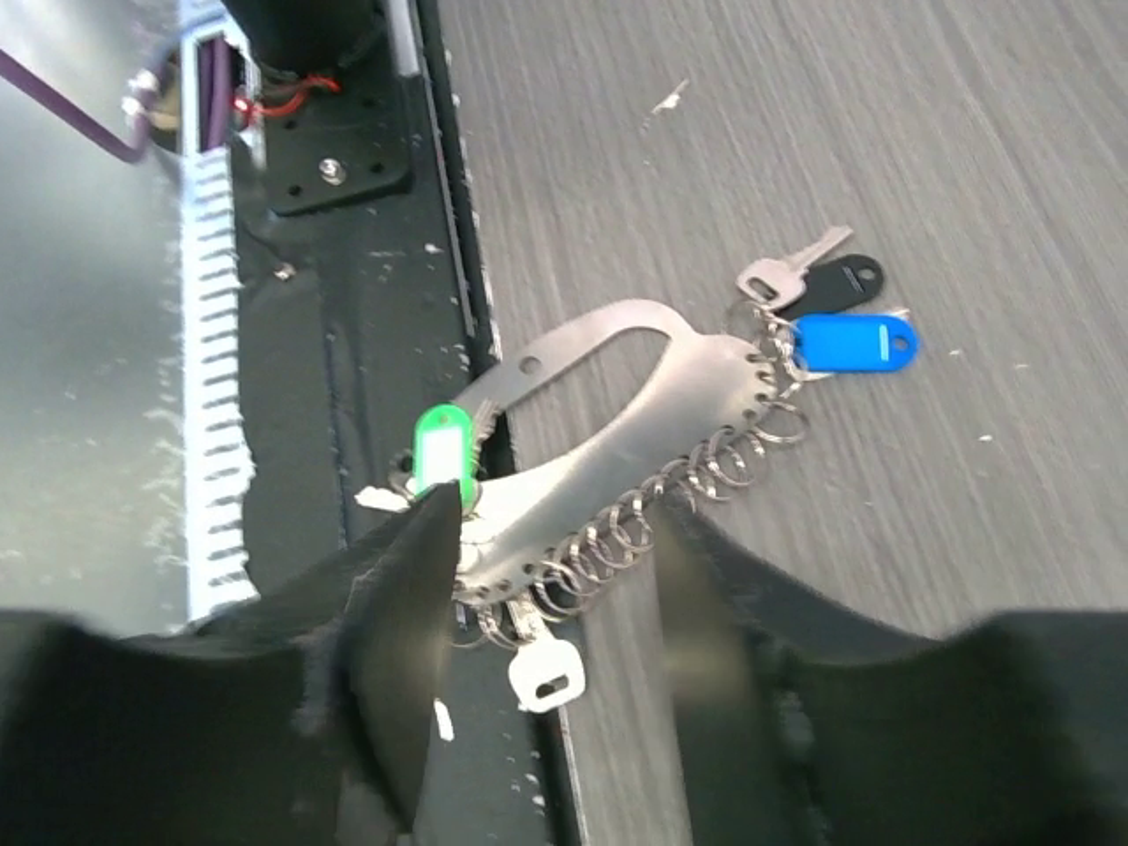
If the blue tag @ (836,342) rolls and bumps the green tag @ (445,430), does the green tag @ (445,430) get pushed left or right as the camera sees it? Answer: Left
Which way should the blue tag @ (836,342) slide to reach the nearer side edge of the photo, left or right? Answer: Right
